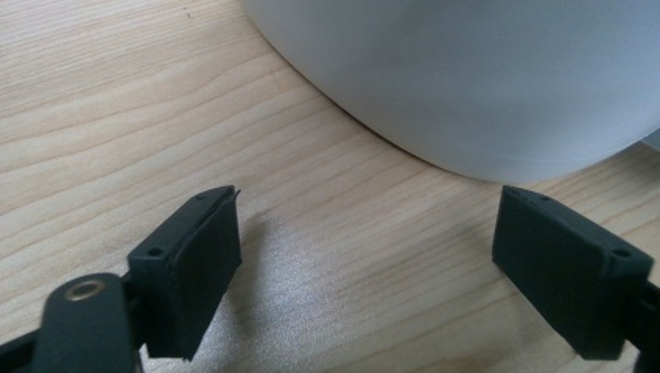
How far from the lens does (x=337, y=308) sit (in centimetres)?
9.7

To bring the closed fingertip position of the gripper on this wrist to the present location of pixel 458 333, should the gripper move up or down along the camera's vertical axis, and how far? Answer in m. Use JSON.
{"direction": "down", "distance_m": 0.033}

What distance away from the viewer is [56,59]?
0.139 metres

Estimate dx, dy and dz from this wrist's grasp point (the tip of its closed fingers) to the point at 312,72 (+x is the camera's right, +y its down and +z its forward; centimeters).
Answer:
(-1.6, -4.9, 0.9)

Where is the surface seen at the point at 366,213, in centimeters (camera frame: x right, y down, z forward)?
(1.2, 0.9, 10.9)

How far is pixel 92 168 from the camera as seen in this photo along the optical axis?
117mm

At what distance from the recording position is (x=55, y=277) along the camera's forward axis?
10.1 centimetres

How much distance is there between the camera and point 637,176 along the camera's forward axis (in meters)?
0.114

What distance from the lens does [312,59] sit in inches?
4.63

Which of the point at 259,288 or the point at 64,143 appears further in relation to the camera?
the point at 64,143

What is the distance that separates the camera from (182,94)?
13.0 centimetres

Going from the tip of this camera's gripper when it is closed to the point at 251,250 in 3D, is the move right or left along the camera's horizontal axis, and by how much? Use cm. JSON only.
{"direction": "left", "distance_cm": 3.4}

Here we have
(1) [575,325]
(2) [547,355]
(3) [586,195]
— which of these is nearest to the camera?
(1) [575,325]

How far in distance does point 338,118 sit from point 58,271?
102 mm

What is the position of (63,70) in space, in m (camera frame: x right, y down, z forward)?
(-0.109, -0.047, 0.136)

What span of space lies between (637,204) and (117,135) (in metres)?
0.180

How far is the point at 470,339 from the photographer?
0.092 metres

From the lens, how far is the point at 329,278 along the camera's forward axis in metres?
0.101

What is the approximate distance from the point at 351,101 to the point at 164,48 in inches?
3.37

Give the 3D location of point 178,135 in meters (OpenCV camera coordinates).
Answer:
(-0.055, -0.018, 0.122)

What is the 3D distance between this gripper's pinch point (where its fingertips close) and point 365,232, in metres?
0.010

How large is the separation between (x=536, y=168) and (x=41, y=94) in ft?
0.594

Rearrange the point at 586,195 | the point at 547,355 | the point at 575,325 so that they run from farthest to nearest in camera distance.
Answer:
the point at 586,195, the point at 547,355, the point at 575,325

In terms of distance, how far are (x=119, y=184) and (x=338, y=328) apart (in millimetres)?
87

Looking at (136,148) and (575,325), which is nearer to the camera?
(575,325)

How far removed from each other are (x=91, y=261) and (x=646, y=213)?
0.176 metres

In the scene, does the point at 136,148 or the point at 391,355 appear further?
the point at 136,148
